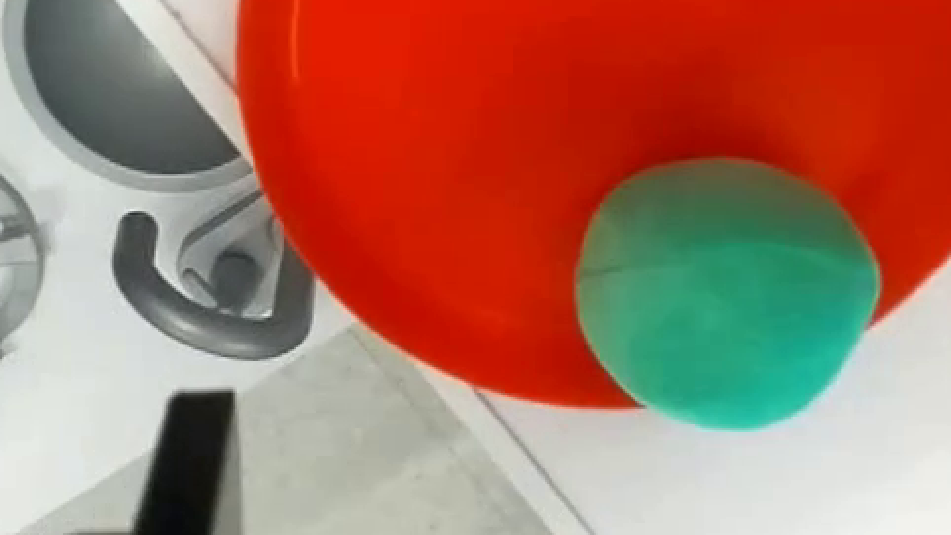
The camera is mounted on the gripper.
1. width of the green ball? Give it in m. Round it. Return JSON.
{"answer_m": 0.07}
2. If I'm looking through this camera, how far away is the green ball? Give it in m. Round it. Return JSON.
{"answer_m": 0.31}
